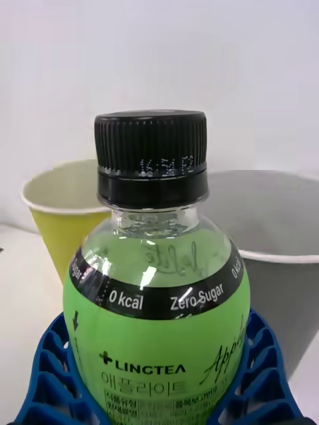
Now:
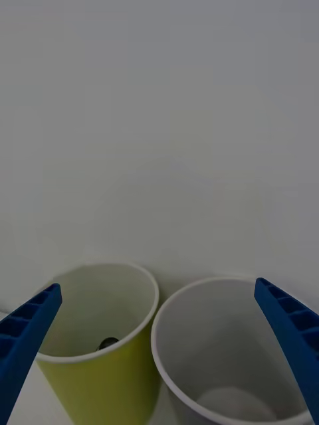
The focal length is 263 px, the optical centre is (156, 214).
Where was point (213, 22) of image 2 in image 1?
out of view
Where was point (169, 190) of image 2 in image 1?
[192, 49]
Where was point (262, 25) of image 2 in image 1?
out of view
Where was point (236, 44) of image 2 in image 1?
out of view
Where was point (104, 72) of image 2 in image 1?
out of view
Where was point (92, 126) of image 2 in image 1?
out of view
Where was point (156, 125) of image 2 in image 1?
out of view
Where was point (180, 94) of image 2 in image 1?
out of view
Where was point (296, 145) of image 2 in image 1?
out of view
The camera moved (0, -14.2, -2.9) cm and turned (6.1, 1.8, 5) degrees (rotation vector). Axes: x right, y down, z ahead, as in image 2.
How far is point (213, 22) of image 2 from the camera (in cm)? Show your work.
Same point in image 1: out of view, so can't triangulate
Depth by eye ≈ 28.3 cm
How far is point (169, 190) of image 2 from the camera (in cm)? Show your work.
Same point in image 1: (192, 49)
Lens distortion: small
Without the rotation = (192, 49) rotated by (-6.1, -1.8, -5) degrees = (169, 84)
Shift in y = 84 - 190 = -106 px
Pixels from centre = 84 - 214 = -130 px
Depth = (focal length * move down - pixels from centre * move ahead) / shift = (263 * (-14.2) - (-130) * (-2.9)) / (-106) = (-3734.6 - 377) / (-106) = -4111.6 / (-106) = 38.8 cm
